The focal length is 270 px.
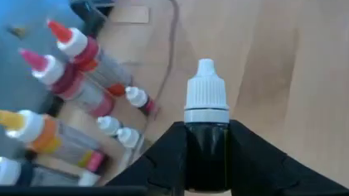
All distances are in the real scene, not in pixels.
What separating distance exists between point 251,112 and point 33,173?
0.202m

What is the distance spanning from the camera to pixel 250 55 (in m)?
0.287

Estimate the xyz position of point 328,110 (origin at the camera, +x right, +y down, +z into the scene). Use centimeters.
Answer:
(13.3, 1.1, 23.1)

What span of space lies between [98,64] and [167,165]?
0.243 metres

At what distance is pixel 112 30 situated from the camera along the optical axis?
0.406 m

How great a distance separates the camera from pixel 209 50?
0.314 m

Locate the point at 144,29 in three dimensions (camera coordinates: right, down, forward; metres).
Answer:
(-0.043, -0.098, 0.377)

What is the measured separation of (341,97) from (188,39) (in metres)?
0.179

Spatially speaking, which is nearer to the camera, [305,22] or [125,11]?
[305,22]

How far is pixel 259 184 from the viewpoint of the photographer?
0.219ft

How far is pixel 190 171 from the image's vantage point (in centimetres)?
9.2

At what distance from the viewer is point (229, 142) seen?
9.2 cm

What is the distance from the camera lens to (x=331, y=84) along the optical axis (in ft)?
0.784

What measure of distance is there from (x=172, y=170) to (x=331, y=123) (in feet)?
0.681

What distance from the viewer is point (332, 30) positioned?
0.854ft

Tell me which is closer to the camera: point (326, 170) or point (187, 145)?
point (187, 145)

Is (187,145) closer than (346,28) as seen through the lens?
Yes

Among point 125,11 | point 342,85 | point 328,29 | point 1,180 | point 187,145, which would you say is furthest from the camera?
point 125,11

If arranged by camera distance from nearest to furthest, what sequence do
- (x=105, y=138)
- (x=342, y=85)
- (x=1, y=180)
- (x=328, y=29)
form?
1. (x=1, y=180)
2. (x=342, y=85)
3. (x=328, y=29)
4. (x=105, y=138)

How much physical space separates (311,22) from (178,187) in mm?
266

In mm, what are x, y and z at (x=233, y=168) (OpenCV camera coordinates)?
(19, 23, 87)

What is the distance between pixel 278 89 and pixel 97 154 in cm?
19.3

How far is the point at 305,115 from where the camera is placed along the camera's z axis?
0.782 ft
